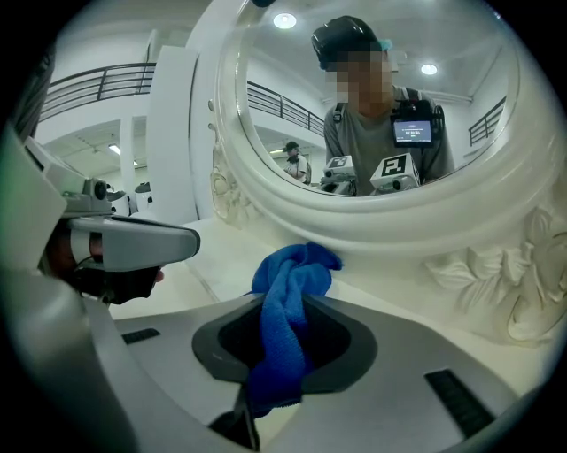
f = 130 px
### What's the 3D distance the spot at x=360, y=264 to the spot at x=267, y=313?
12.7 centimeters

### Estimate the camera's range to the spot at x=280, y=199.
20.8 centimeters

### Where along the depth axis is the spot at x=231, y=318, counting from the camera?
6.3 centimeters

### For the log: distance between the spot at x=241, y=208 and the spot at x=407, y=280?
33.8 centimeters

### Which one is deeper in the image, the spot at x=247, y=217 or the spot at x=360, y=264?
the spot at x=247, y=217

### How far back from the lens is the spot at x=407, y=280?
11.5 centimeters

